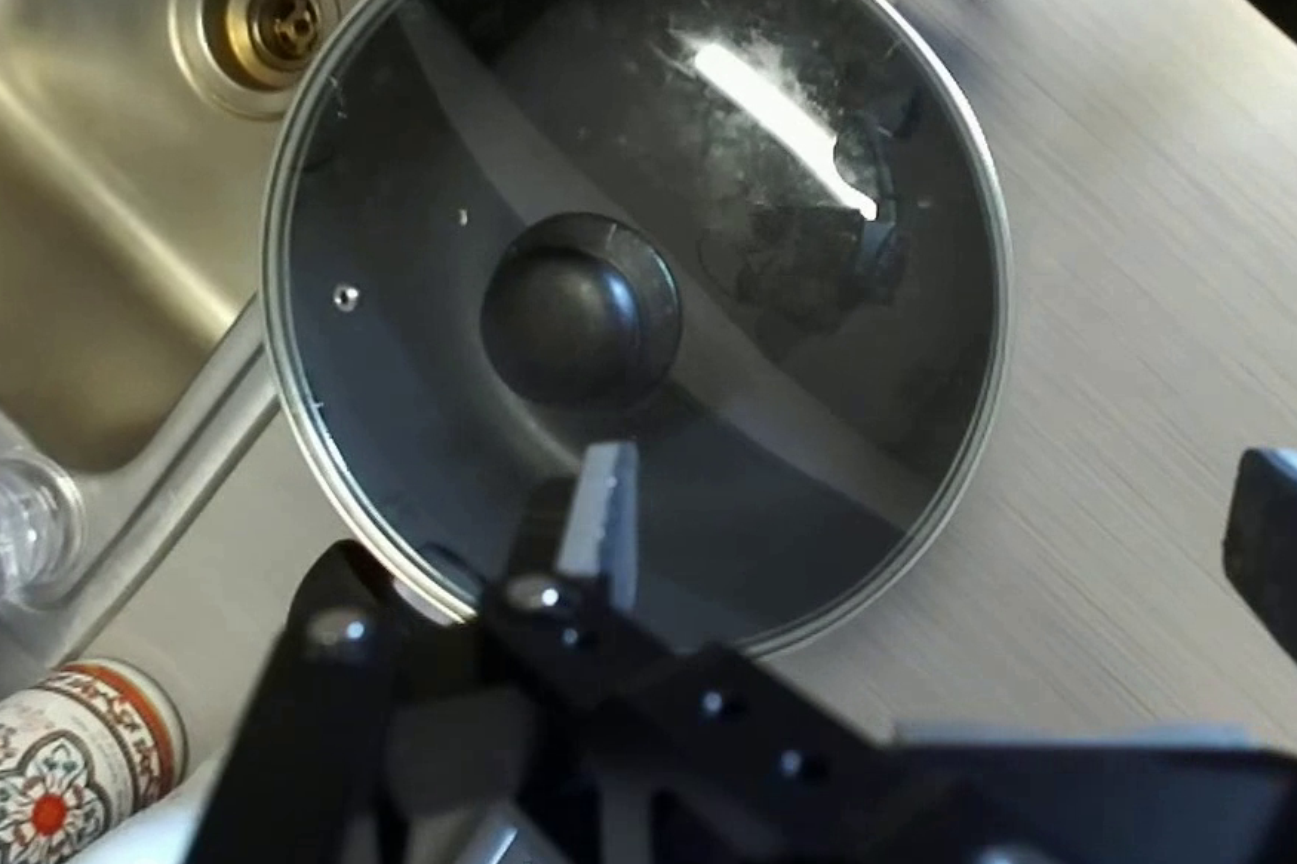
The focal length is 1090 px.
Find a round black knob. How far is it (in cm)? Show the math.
Pixel: (580, 319)
Edges: (482, 310), (679, 310)
Apparent size = 679 − 482 = 197 px
True size ≈ 5.3 cm
Distance from the camera = focal length × true size ÷ apparent size = 1090 × 5.3 ÷ 197 = 29.3 cm
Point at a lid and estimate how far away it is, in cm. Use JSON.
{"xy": [672, 289], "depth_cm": 30.4}
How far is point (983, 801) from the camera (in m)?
0.079
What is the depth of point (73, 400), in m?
0.588
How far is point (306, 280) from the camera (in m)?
0.359
